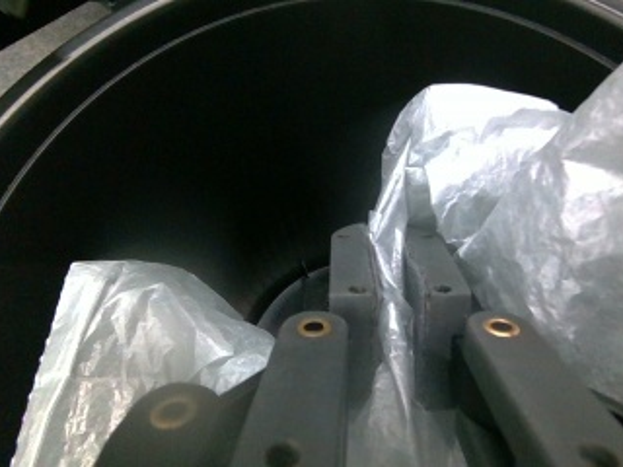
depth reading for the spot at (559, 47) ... 15 cm
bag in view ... 1
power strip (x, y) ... no power strip visible
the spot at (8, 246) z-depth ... 12 cm
